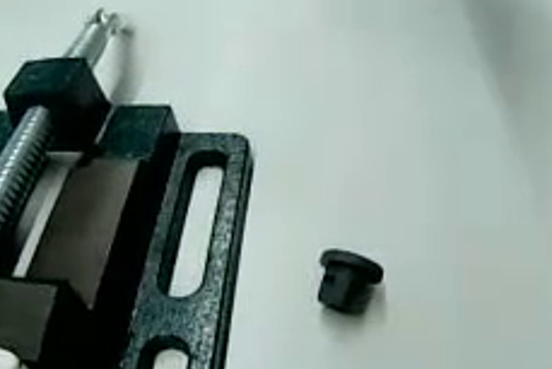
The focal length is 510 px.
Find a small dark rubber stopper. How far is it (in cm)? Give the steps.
Position in the image: (353, 273)
Edge pixels: (337, 311), (356, 253)
Size in pixels = sqrt((356 - 337)^2 + (311 - 253)^2) = 61 px
Actual size ≈ 1.7 cm
Depth = focal length * actual size / size in pixels = 510 * 1.7 / 61 = 14.2 cm
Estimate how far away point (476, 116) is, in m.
0.20
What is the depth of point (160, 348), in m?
0.14
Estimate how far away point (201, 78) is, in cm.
22.7
